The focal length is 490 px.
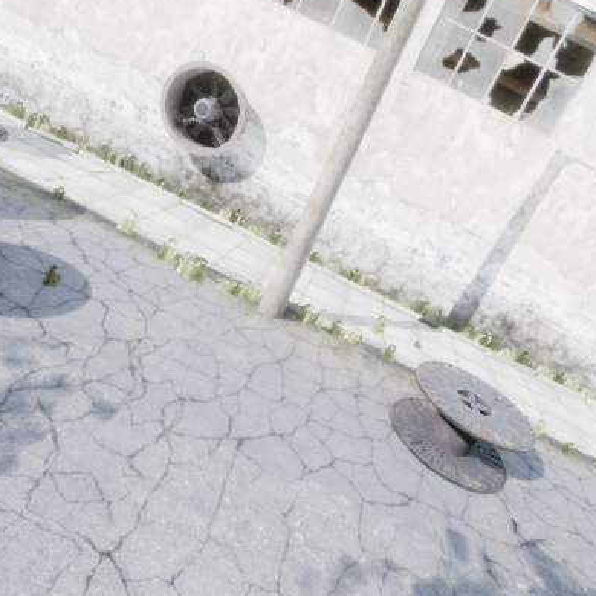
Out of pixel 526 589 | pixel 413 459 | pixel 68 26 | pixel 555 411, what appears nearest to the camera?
pixel 526 589

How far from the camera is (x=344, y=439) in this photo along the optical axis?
700cm

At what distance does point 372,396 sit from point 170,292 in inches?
156

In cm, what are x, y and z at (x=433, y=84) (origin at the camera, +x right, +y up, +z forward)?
(328, 514, 1168)

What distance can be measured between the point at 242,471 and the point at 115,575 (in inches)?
71.7

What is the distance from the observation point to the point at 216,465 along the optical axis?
5.57m

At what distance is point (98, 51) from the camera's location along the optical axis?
507 inches

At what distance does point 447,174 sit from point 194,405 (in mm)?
9057

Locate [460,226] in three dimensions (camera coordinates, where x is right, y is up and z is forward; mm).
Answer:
(4260, 1853, 12631)

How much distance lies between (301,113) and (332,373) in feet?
23.6

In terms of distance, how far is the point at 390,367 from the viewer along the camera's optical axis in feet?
31.9

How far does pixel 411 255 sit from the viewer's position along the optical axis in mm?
13111

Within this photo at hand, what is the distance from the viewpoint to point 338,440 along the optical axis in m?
6.91

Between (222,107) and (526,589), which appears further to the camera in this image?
(222,107)

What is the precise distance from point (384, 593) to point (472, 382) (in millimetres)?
4345

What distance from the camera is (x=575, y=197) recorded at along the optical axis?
11.9 metres

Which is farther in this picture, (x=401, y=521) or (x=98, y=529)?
(x=401, y=521)

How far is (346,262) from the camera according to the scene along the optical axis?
13502 millimetres

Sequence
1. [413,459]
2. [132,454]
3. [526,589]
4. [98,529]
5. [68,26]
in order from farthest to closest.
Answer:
[68,26], [413,459], [526,589], [132,454], [98,529]

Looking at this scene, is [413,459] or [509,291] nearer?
[413,459]

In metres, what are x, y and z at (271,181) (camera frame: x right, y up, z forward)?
(-0.70, 3.14, 13.15)

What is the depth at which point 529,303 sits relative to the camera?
1295cm

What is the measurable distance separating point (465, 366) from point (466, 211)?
3981 millimetres
